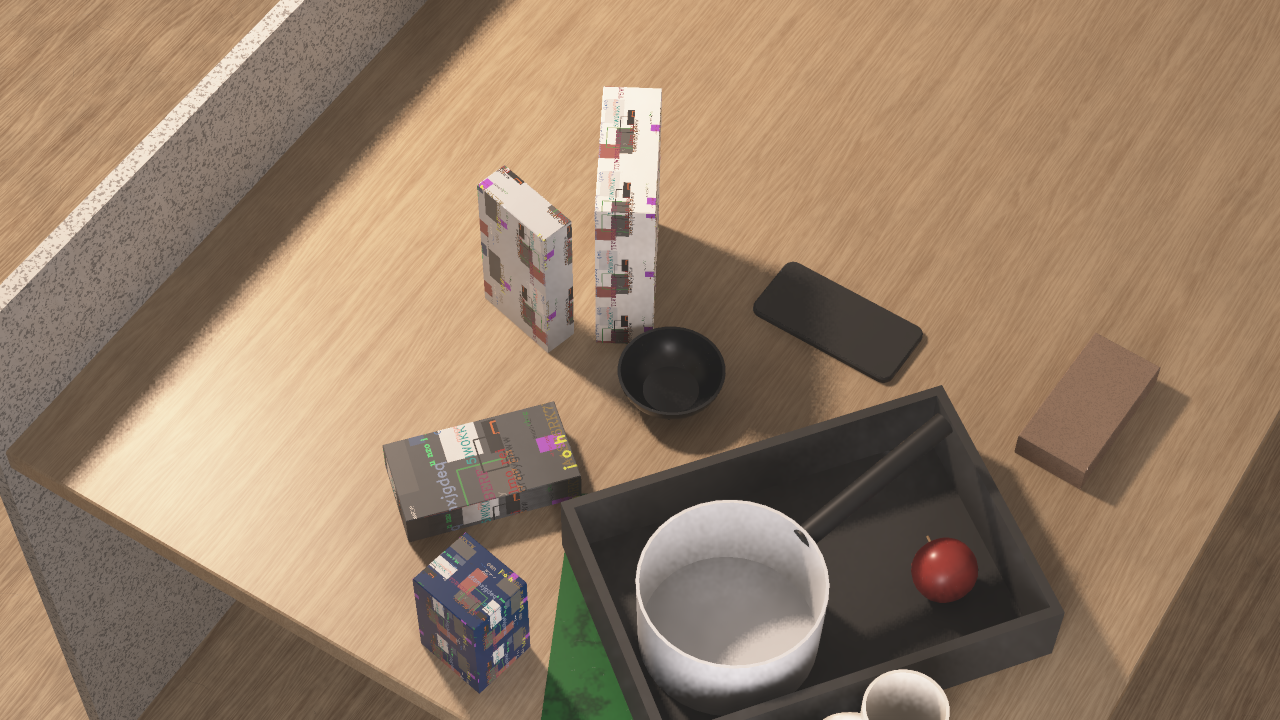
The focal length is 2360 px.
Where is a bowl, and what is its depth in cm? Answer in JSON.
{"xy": [671, 372], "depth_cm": 231.5}
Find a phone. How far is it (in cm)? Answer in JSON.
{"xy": [838, 322], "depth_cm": 234.7}
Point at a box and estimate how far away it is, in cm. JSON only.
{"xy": [526, 258], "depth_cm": 223.7}
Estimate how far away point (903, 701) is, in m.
2.066
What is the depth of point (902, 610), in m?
2.165
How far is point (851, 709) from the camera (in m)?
2.083
